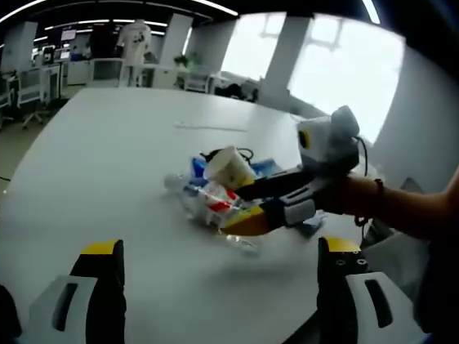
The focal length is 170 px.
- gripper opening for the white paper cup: 5.5 cm
